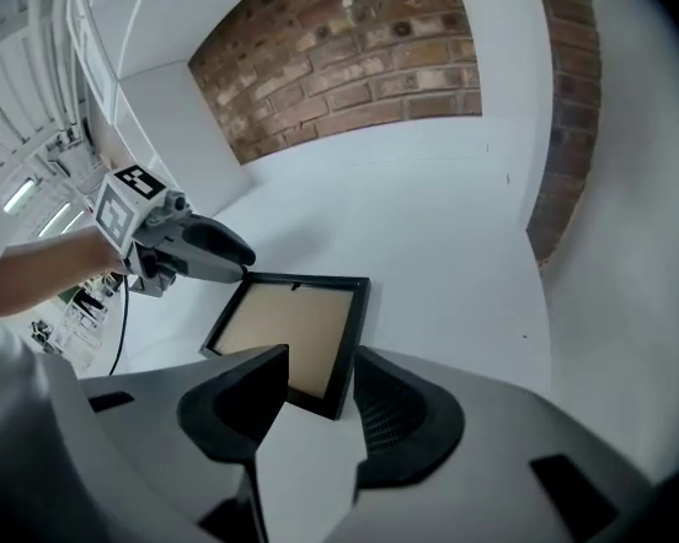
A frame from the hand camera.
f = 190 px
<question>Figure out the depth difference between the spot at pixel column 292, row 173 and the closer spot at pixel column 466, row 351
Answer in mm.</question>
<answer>372</answer>
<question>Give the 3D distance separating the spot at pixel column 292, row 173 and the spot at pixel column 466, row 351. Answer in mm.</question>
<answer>559</answer>
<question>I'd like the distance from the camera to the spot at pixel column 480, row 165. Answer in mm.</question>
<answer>261</answer>
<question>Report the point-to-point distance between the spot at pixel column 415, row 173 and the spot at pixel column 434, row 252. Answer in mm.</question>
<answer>198</answer>
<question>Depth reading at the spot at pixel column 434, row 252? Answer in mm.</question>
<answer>188</answer>
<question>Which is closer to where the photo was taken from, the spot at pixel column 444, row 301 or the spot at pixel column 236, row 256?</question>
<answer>spot at pixel column 444, row 301</answer>
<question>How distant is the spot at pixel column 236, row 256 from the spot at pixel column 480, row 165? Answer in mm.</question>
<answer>426</answer>
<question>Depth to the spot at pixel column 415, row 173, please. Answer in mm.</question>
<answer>304</answer>
